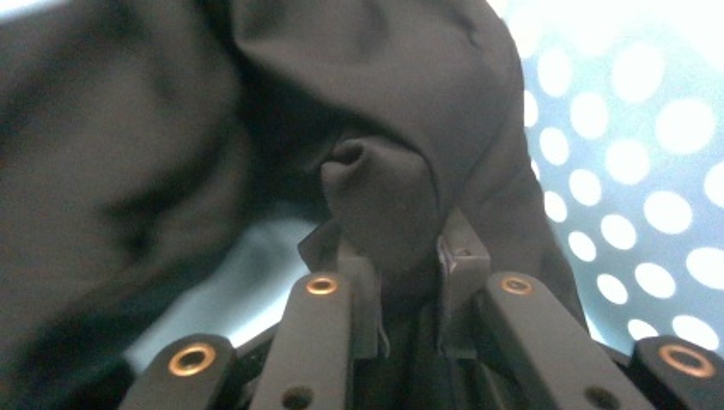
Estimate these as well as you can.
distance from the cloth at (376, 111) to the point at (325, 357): 52 millimetres
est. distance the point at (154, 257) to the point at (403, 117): 77 millimetres
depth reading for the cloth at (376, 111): 83 millimetres
